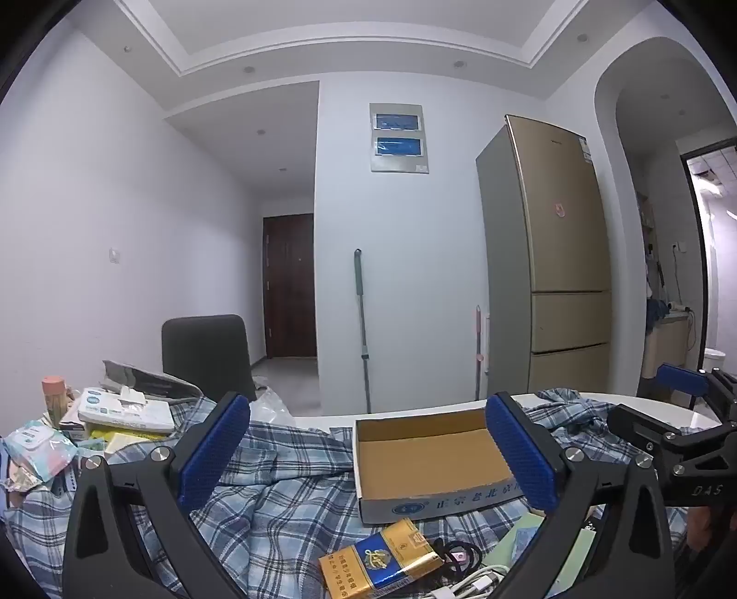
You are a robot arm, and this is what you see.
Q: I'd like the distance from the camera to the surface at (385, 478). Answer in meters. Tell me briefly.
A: Roughly 0.31 m.
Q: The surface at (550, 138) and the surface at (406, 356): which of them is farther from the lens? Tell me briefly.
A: The surface at (406, 356).
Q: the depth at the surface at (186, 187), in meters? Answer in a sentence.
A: The surface at (186, 187) sits about 1.94 m away.
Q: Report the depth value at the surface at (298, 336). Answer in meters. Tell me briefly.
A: About 4.08 m from the camera.
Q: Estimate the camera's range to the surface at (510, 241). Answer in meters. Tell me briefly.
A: Approximately 1.17 m.
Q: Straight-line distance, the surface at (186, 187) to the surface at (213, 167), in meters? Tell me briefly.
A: About 0.61 m, straight-line.
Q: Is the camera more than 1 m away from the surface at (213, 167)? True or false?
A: true
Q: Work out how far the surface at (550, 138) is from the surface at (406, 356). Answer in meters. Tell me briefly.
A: approx 1.37 m
